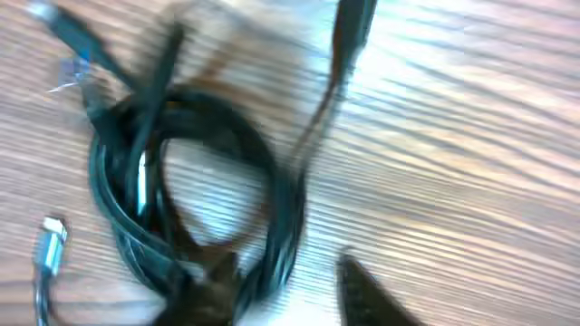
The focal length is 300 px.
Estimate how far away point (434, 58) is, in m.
0.138
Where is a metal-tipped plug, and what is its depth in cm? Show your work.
Pixel: (53, 234)
Edge pixels: (38, 243), (63, 249)
Size in the image = √((63 − 38)² + (249 − 243)²) = 26 px
True size ≈ 1.4 cm
Distance = focal length × true size ÷ size in the image = 300 × 1.4 ÷ 26 = 16.2 cm
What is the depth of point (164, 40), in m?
0.134
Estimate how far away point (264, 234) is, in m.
0.162
